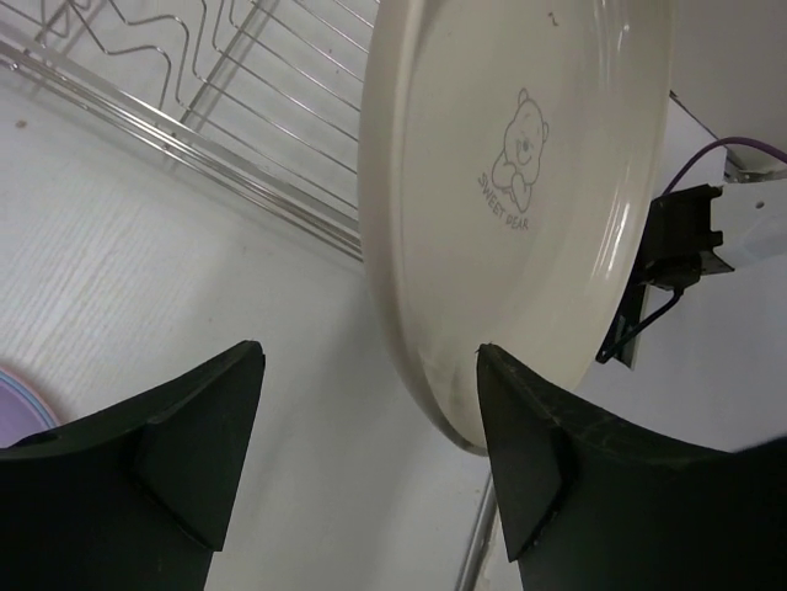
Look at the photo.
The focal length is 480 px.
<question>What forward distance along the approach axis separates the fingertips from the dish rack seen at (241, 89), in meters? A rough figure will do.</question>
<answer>~0.33 m</answer>
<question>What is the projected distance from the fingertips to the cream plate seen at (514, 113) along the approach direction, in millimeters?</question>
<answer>~75 mm</answer>
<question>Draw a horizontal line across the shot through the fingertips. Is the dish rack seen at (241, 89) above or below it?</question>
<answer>above</answer>
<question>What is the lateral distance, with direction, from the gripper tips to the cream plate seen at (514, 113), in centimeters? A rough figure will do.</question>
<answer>right 5 cm</answer>
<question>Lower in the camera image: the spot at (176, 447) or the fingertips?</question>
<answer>the spot at (176, 447)</answer>
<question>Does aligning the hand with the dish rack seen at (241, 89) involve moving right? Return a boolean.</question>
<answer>false</answer>
